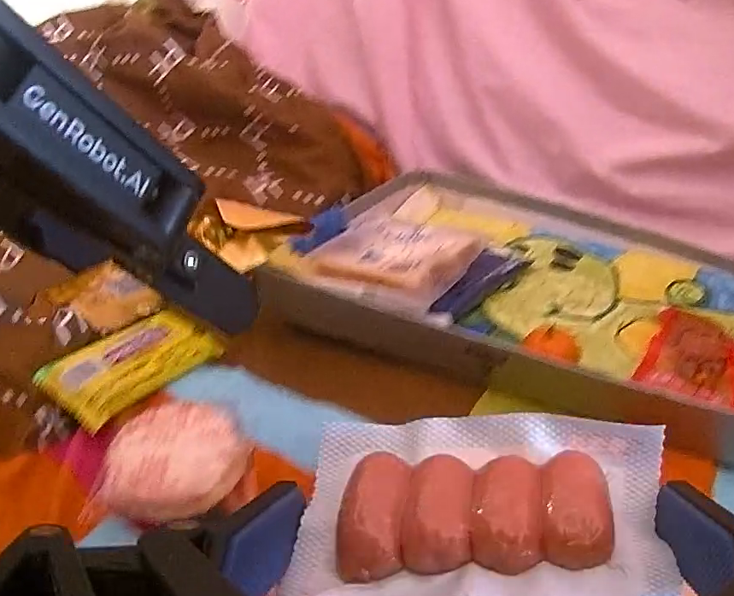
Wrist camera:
Query: Which of the draped pink cotton sheet @ x=603, y=2 and the sausage pack @ x=479, y=528 is at the front, depth-wise?
Result: sausage pack
Query: Tell me the distance from the viewpoint to the spot at pixel x=713, y=159. (Unit: cm) A rough figure will do. Leave out the unit.
Result: 49
Query: What's the distance to the spot at pixel x=543, y=427 from the camera position? (Unit: cm) A rough figure will do. Leave out the unit.
Result: 14
Query: How far off is the spot at pixel x=554, y=388 from whoever took this picture? (Unit: cm) A rough figure will do. Leave out the unit.
Result: 33
Query: In this photo, does the spot at pixel x=580, y=336 lie less than 17cm from the point the shot was taken from? True or false?
Result: false
Query: Range to the spot at pixel x=422, y=26? (Unit: cm) A rough figure will do. Leave out the unit.
Result: 60
